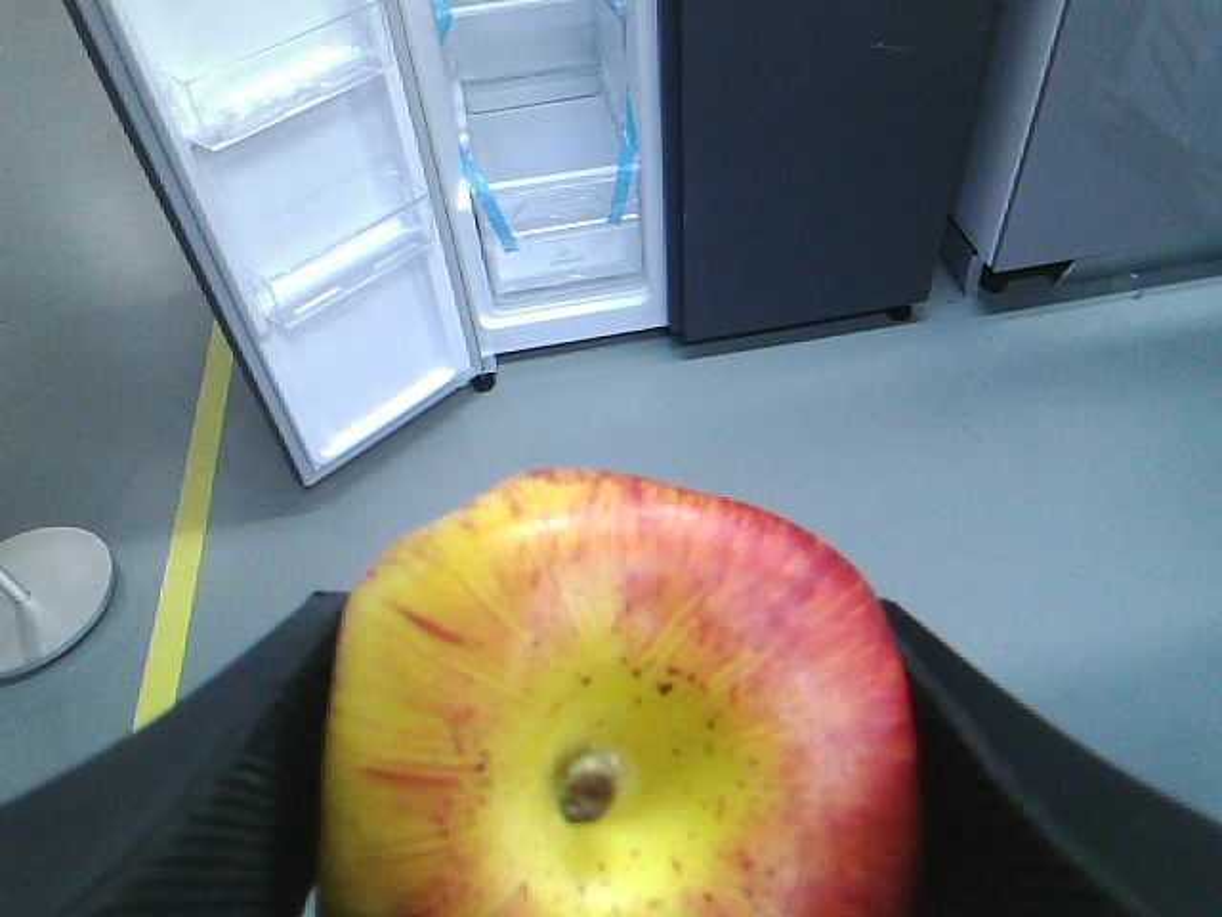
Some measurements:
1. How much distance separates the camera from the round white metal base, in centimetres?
147.6
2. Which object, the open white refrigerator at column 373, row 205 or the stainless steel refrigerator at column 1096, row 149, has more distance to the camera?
stainless steel refrigerator
